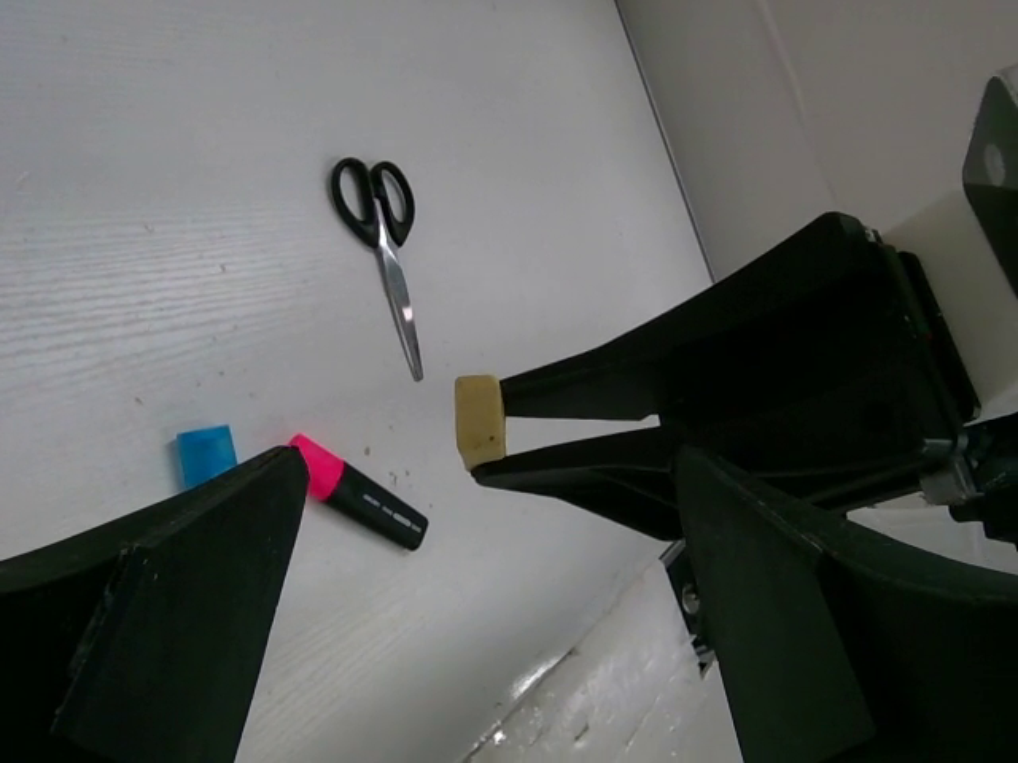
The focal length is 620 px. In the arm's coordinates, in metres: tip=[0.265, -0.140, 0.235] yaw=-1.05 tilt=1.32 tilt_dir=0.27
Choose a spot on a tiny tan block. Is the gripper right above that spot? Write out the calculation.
Tiny tan block: at (479, 393)
Spot straight below the gripper: (183, 532)
Gap right in the image: about 0.010 m
Gap up in the image: about 0.023 m
Image right, in the arm's axes = (cos(yaw), sin(yaw)) = (cos(-1.05), sin(-1.05)) = (0.498, -0.867)
Image up, in the arm's axes = (-sin(yaw), cos(yaw)) = (0.867, 0.498)
Move = gap right * image right + gap up * image up = 0.010 * (0.498, -0.867) + 0.023 * (0.867, 0.498) = (0.025, 0.003) m
Goal = tip + move = (0.265, -0.140) + (0.025, 0.003) = (0.290, -0.137) m
Length of the move = sqrt(0.025^2 + 0.003^2) = 0.025 m
Lined up (within 0.02 m)? 0.025 >= 0.02, so no
